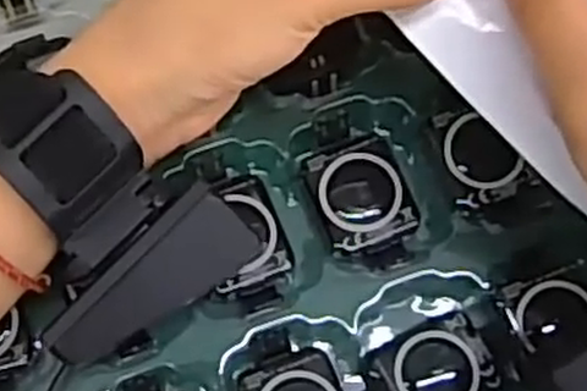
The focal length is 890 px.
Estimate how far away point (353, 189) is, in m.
0.303
